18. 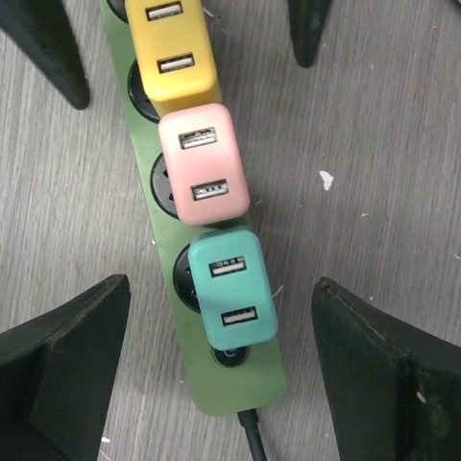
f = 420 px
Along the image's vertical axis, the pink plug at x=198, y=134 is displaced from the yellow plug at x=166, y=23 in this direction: down.
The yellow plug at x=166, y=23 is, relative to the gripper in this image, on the left.
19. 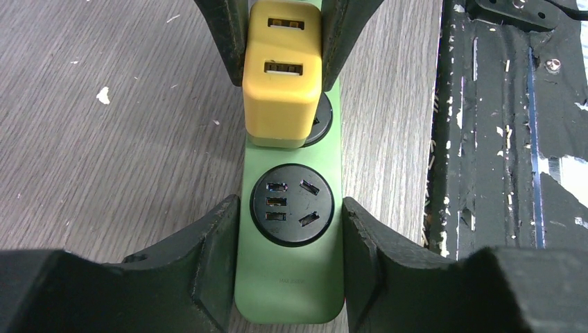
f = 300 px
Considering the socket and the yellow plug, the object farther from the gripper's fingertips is the yellow plug.
